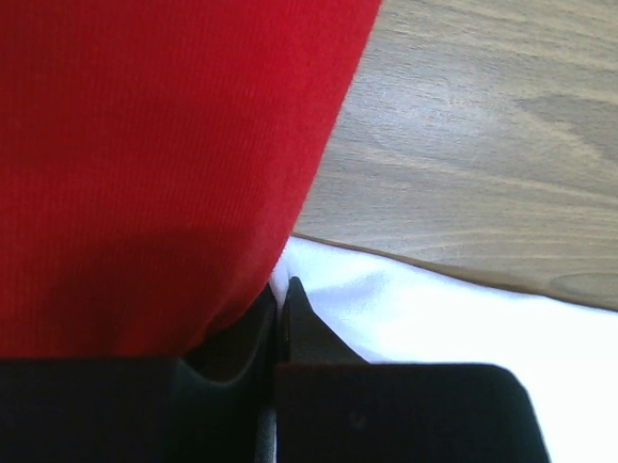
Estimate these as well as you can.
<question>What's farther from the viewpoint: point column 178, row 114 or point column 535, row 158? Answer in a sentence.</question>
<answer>Of the pair point column 178, row 114 and point column 535, row 158, the one farther out is point column 535, row 158.</answer>
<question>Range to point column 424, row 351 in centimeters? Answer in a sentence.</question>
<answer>The camera's distance to point column 424, row 351 comes out to 18.3 centimetres.</answer>
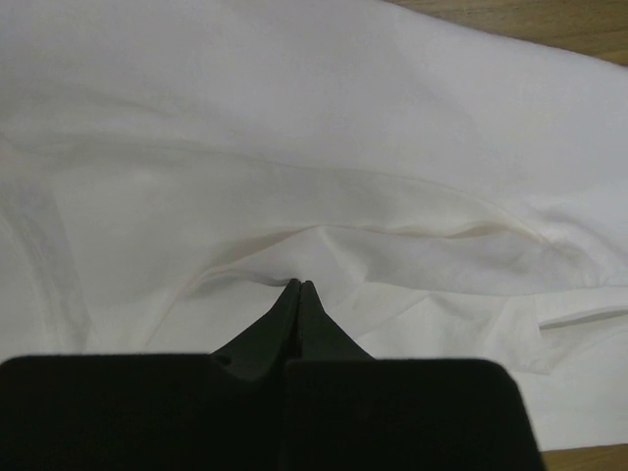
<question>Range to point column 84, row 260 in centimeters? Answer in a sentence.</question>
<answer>The camera's distance to point column 84, row 260 comes out to 16.1 centimetres.</answer>
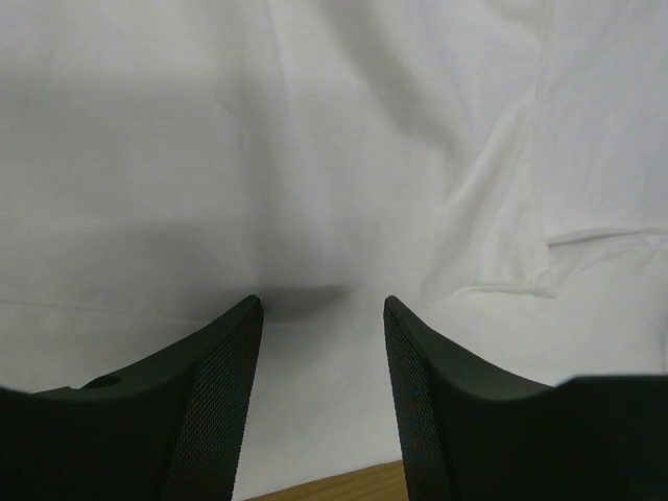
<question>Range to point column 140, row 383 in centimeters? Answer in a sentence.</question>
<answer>The camera's distance to point column 140, row 383 comes out to 7.3 centimetres.</answer>
